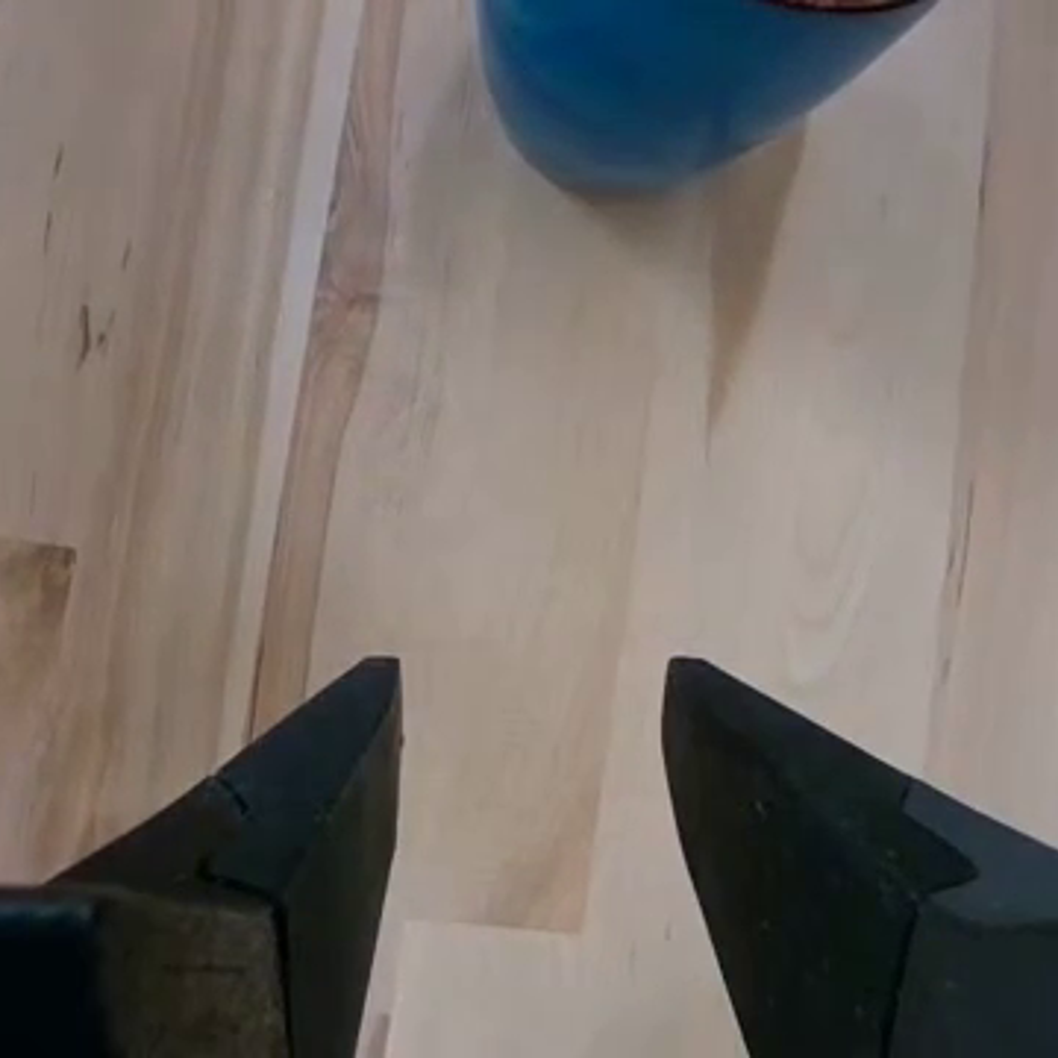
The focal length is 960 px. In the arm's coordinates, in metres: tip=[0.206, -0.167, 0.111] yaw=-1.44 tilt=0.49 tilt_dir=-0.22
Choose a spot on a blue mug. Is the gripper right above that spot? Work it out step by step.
Blue mug: at (692, 72)
Spot straight below the gripper: (413, 673)
Error right in the picture ≈ 0.038 m
Error up in the picture ≈ 0.106 m
Picture right, in the arm's axes = (cos(yaw), sin(yaw)) = (cos(-1.44), sin(-1.44)) = (0.130, -0.991)
Picture up, in the arm's axes = (-sin(yaw), cos(yaw)) = (0.991, 0.130)
Move = error right × picture right + error up × picture up = 0.038 × (0.130, -0.991) + 0.106 × (0.991, 0.130) = (0.110, -0.024) m
New position = tip + move = (0.206, -0.167) + (0.110, -0.024) = (0.316, -0.191) m
Distance to move = √(0.110² + (-0.024)²) = 0.113 m
Lined up (within 0.02 m)? 0.113 ≥ 0.02, so no
